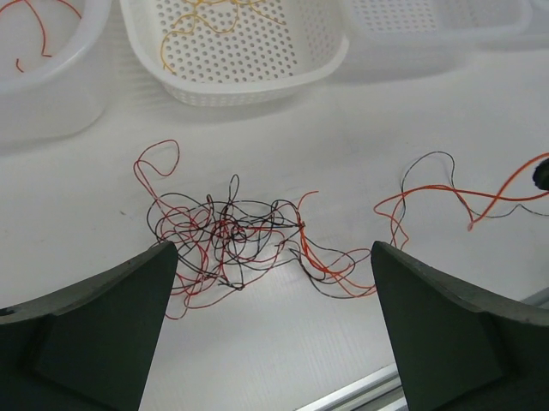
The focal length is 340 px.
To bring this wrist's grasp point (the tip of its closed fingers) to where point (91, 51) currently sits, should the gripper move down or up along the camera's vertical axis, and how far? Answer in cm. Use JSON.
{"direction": "up", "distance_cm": 14.2}

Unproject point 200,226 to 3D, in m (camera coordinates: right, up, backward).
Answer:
(-0.088, -0.018, -0.390)

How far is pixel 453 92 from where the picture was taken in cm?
50.9

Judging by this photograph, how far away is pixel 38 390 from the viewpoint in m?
0.067

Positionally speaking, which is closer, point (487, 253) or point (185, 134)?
point (185, 134)

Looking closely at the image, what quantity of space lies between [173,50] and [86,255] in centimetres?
26.6

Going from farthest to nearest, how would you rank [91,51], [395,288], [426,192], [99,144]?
[426,192], [99,144], [91,51], [395,288]

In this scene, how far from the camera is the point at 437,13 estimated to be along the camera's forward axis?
52.0 cm

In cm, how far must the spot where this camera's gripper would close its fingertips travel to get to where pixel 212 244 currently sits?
25.1

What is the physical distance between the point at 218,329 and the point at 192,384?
2.47 inches

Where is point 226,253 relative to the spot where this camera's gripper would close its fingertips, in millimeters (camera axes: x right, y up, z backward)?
(-57, -33, -241)

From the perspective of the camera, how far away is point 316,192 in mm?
429

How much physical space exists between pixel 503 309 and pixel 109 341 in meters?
0.099

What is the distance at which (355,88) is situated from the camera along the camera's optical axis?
471 mm

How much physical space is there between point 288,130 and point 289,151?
0.096 ft

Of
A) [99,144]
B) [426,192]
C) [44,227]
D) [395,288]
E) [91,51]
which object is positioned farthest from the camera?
[426,192]

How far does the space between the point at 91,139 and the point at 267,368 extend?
1.080 ft

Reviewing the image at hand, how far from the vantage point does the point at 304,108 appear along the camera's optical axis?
1.467 feet

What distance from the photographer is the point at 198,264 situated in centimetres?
38.2

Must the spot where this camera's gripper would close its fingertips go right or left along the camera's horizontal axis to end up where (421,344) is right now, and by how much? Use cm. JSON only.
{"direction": "right", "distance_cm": 4.5}

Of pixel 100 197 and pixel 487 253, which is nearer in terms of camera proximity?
pixel 100 197

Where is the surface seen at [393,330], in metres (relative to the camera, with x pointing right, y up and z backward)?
(0.043, -0.045, -0.124)

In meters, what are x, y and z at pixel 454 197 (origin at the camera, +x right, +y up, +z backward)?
(0.252, 0.019, -0.473)

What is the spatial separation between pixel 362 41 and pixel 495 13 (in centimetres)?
23.2

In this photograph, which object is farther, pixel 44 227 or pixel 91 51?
pixel 44 227

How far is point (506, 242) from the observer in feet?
1.573

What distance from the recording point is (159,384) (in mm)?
352
